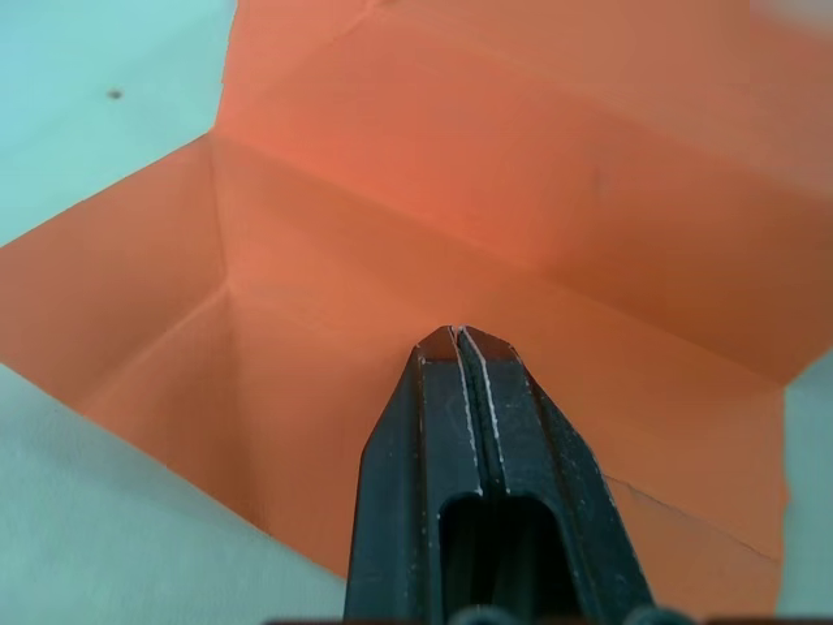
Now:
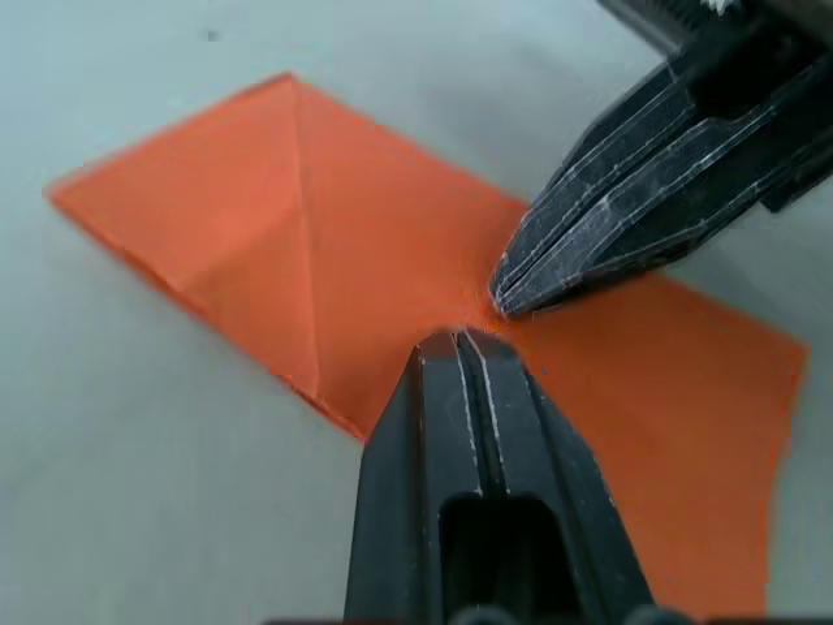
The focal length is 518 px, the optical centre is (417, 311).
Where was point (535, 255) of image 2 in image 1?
moved
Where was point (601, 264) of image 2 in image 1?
moved
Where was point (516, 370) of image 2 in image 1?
on the gripper
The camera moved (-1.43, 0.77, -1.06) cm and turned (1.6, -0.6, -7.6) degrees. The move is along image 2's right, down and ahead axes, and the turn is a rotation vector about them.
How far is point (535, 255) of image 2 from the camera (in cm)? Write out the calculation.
Match in image 1: it moved, so can't triangulate
Depth by eye ≈ 10.2 cm
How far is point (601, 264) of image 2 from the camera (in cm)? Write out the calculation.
Match in image 1: it moved, so can't triangulate
Depth by eye ≈ 9.3 cm
